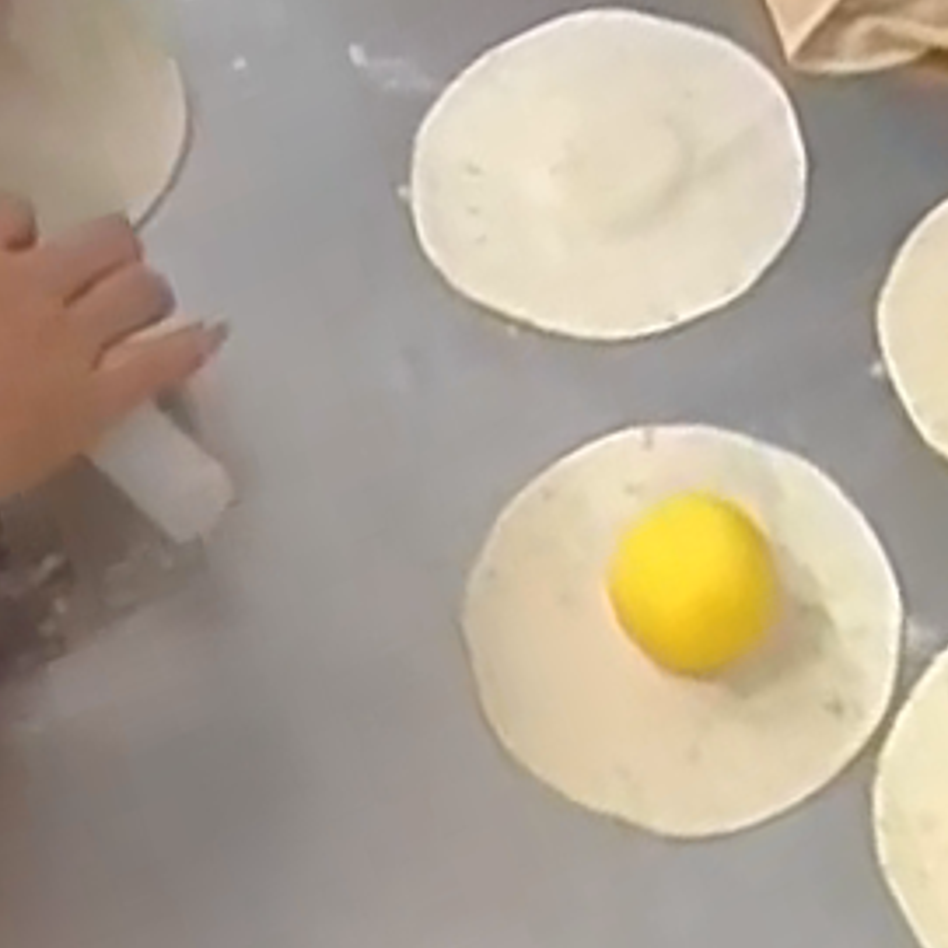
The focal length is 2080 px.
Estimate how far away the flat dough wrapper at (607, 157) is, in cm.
72.9
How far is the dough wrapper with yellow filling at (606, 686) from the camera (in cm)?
64.1
